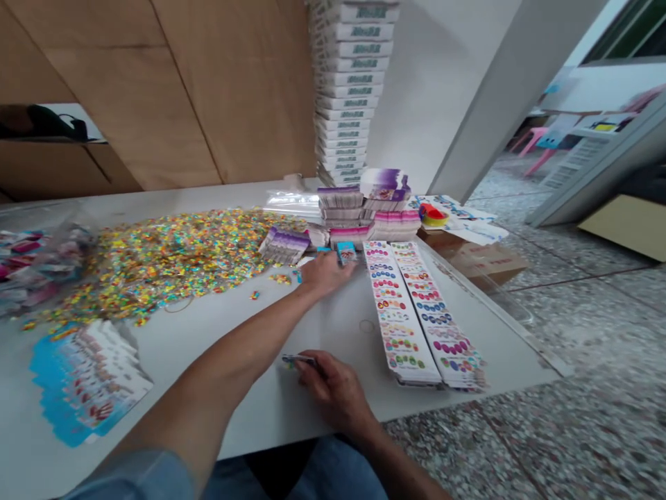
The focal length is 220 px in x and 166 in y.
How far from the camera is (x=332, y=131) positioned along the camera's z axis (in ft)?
2.269

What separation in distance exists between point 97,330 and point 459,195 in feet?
5.563

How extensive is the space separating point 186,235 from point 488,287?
1.150 m

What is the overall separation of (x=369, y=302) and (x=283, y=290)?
19.9cm

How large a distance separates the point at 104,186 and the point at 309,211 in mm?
1010

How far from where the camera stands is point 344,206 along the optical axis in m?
0.629

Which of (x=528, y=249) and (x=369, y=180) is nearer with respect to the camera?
(x=369, y=180)

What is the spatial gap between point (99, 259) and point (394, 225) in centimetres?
78.7

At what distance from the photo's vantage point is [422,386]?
1.118 ft

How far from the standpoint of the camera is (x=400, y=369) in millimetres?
331

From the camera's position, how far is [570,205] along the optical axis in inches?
73.40

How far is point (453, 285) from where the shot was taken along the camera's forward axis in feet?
1.851

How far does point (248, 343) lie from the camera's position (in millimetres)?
257

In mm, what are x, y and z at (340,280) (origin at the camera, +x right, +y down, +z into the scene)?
(13, 80, 447)

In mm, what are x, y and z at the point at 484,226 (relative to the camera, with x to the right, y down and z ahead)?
(653, -136, 1056)

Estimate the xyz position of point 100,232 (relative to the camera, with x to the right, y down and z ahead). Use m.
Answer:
(-0.776, -0.079, 0.648)

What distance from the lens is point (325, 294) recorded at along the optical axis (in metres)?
0.421

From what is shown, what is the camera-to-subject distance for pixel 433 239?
1.011 meters

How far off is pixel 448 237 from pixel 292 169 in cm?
83.9
